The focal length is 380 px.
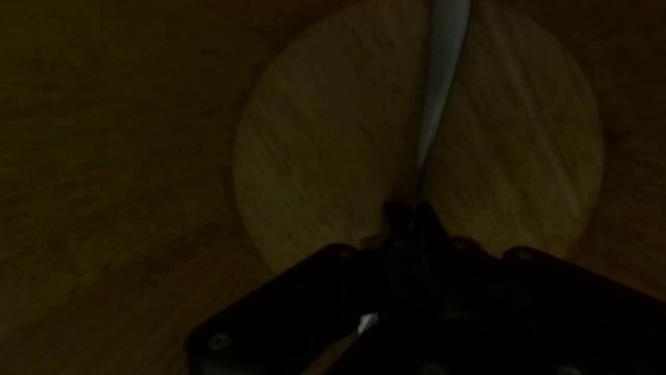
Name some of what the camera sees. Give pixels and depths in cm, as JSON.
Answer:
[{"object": "silver spoon", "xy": [440, 73], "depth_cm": 14.1}]

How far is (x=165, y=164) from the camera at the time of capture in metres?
0.122

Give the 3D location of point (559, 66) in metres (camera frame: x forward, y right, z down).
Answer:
(0.138, 0.081, -0.044)

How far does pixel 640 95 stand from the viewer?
0.130 m

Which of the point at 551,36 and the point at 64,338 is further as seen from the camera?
the point at 551,36

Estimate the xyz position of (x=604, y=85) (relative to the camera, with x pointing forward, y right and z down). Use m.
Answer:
(0.136, 0.095, -0.037)

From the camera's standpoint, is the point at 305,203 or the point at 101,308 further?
the point at 305,203

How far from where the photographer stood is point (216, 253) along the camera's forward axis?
0.533 ft

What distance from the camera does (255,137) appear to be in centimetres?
15.6

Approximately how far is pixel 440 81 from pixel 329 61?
0.042 m

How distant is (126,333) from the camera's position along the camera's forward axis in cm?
12.7

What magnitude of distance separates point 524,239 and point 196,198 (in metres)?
0.141

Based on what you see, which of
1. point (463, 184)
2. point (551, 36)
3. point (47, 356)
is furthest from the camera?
point (463, 184)

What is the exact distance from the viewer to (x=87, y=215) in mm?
104

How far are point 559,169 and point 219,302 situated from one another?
15.3 cm

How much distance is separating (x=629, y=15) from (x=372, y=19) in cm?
7.8

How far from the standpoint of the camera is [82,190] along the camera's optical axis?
3.86 inches

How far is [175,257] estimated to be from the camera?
0.143 m
